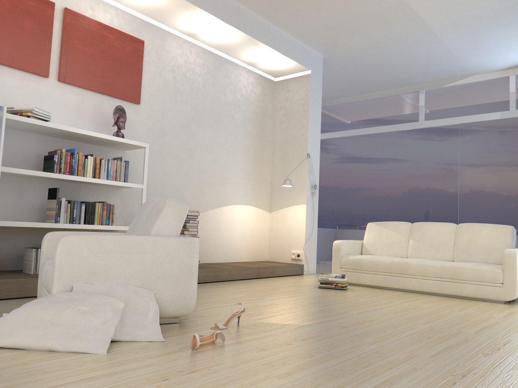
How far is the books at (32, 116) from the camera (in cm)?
421.2
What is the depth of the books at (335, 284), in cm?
536.9
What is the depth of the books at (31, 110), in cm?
422.5
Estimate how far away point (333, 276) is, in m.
5.373
